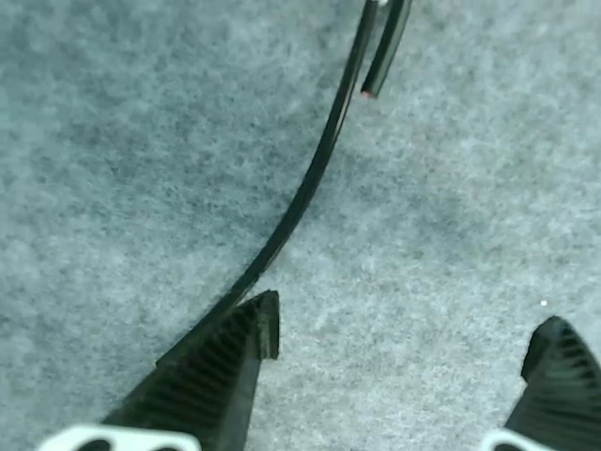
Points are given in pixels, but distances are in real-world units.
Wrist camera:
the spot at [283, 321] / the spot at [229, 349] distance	4.2 centimeters
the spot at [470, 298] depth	14.0 centimeters
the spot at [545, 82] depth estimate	12.3 centimeters
